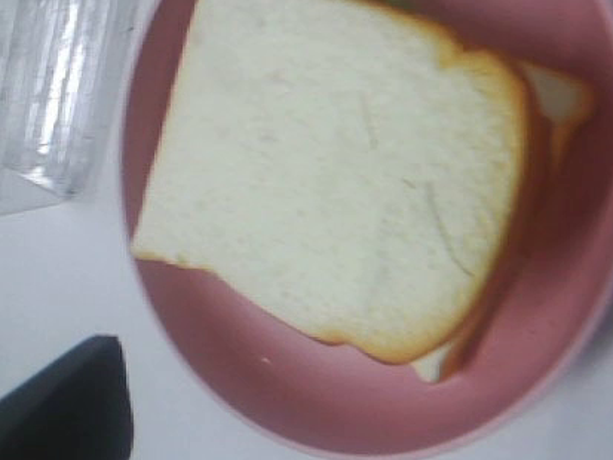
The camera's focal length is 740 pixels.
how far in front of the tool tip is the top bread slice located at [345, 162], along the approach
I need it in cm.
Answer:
Close to 11 cm.
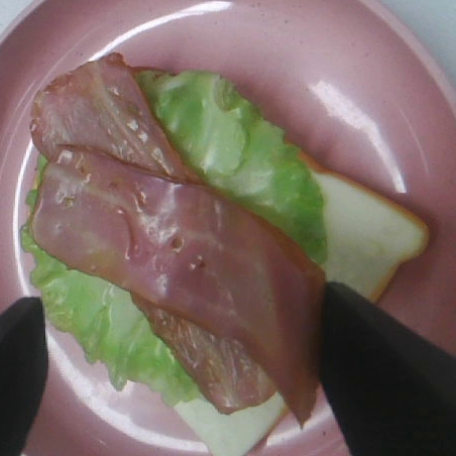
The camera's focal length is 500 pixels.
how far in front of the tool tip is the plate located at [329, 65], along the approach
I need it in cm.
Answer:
Close to 8 cm.
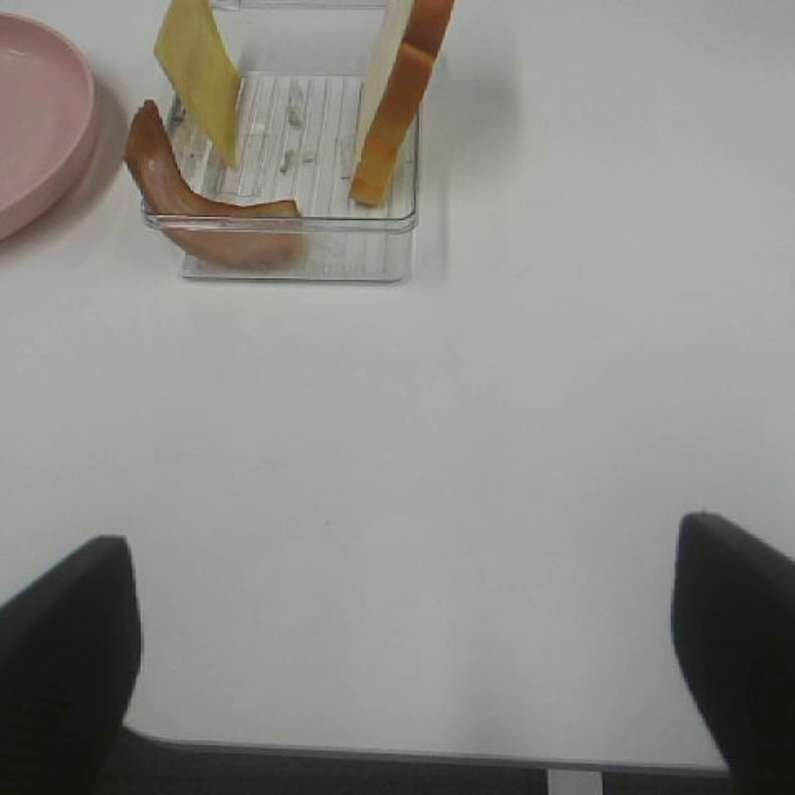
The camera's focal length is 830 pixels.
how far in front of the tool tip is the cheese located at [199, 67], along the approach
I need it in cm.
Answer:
Close to 39 cm.
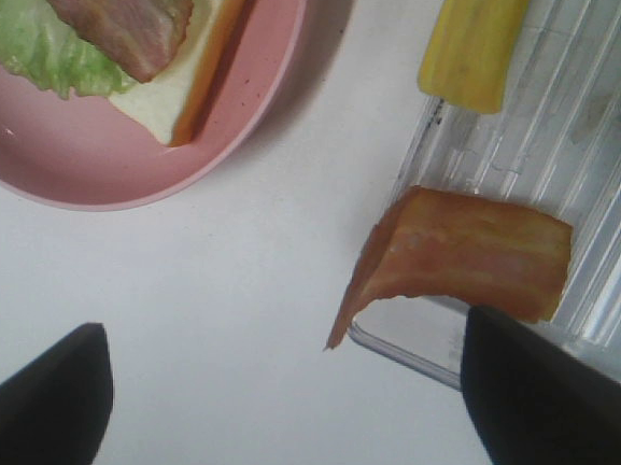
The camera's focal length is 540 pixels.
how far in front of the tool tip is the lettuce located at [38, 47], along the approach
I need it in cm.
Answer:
Close to 14 cm.
